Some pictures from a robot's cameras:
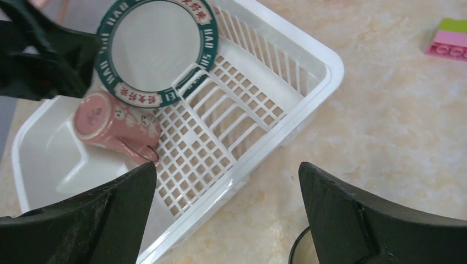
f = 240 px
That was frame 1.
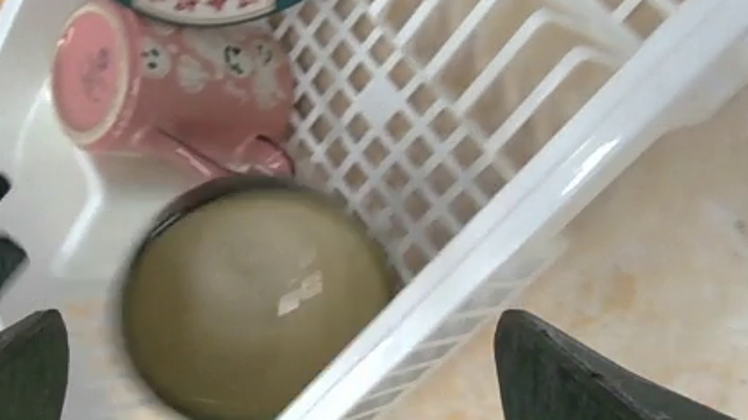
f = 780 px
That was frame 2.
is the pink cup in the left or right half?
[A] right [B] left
B
